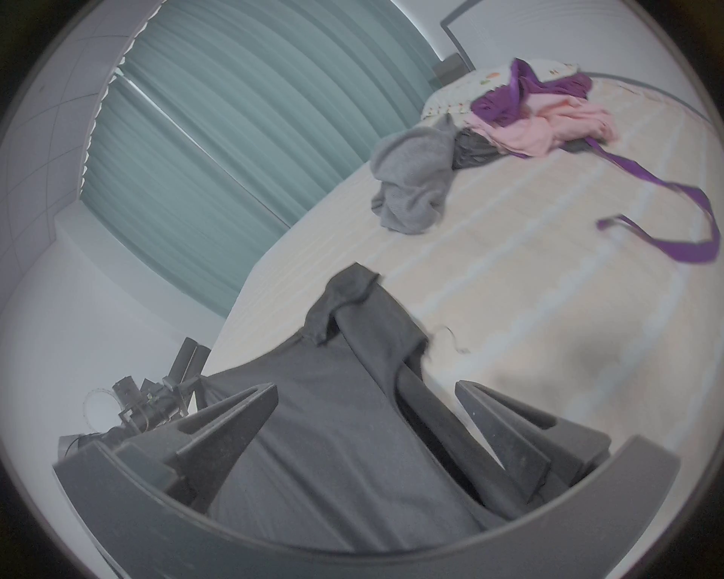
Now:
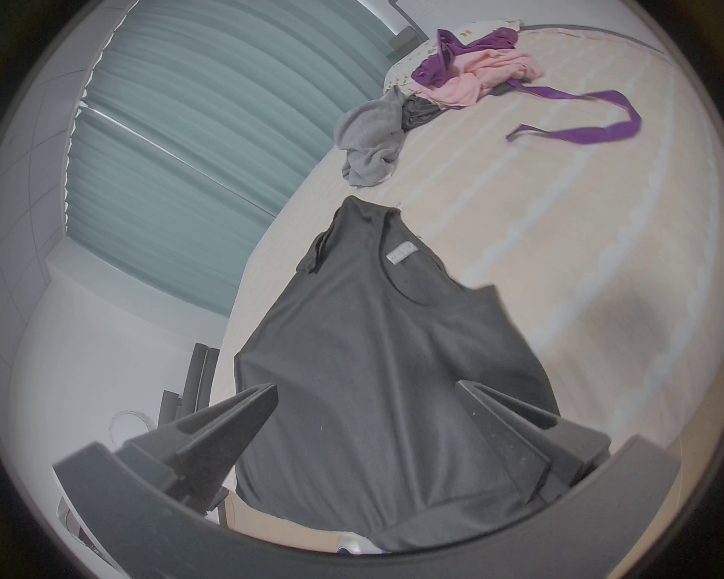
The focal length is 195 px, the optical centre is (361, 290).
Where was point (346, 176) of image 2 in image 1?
[376, 210]
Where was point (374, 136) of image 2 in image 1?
[421, 172]
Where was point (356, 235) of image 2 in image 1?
[385, 304]
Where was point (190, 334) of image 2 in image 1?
[182, 326]
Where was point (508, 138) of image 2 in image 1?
[599, 224]
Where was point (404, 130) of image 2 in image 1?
[453, 169]
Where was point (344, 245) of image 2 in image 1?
[366, 312]
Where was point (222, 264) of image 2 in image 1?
[227, 263]
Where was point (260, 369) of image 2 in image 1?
hidden
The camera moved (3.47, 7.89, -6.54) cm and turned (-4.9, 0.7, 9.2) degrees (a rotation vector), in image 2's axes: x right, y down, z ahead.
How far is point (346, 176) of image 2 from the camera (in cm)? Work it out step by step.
Match in image 1: (376, 210)
Lens distortion: too large to triangulate
Depth by eye ≈ 46.8 cm
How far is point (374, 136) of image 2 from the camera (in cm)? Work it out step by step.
Match in image 1: (421, 172)
Lens distortion: too large to triangulate
Depth by eye ≈ 31.7 cm
